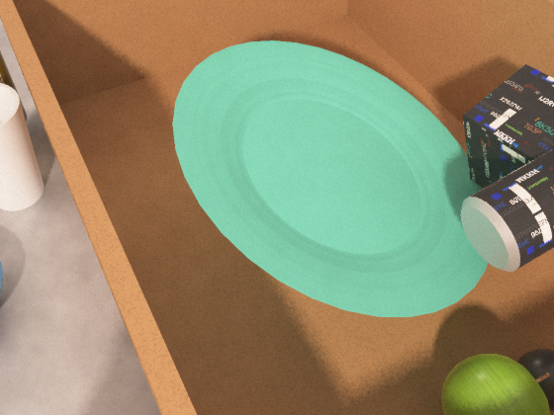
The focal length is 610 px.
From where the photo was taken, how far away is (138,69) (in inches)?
26.33

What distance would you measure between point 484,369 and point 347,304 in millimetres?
103

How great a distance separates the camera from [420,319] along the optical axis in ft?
1.61

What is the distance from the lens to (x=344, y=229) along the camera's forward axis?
1.383ft

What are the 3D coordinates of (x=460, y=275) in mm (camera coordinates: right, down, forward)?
(126, 47, 423)

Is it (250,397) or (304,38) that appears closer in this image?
(250,397)

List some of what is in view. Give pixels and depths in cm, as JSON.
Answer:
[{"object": "plate", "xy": [328, 178], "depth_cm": 44.7}]

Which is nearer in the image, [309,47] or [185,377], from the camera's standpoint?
[185,377]

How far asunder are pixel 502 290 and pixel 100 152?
396 millimetres

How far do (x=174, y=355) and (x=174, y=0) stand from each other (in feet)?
1.21

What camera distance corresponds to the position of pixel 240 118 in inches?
17.55

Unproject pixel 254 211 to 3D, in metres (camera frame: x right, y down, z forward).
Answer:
(-0.014, 0.003, 0.392)

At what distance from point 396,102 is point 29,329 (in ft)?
1.17

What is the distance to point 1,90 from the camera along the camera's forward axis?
1.702ft

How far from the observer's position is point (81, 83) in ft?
2.12

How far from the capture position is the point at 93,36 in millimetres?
614

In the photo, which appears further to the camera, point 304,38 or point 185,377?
point 304,38

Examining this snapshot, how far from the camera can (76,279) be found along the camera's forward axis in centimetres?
51.6
